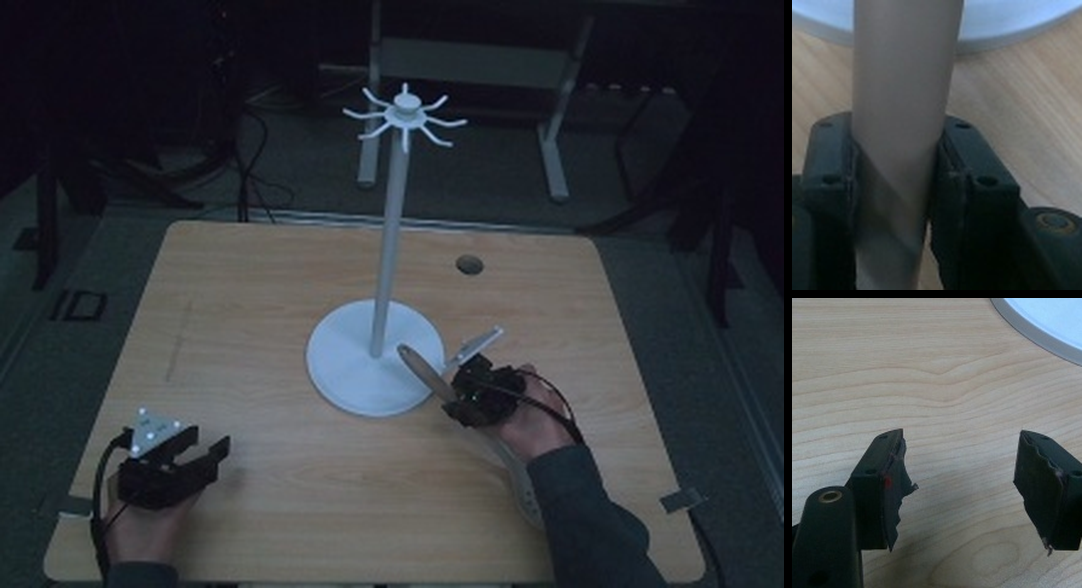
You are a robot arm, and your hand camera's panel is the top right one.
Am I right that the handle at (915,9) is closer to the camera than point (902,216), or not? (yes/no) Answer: Yes
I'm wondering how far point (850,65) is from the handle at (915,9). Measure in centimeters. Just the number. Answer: 8.7
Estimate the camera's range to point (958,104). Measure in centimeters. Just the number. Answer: 15.8
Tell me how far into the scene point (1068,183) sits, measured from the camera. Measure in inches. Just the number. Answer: 6.5
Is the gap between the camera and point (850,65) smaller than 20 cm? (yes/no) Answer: Yes
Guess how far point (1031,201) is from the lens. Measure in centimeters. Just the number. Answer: 16.0
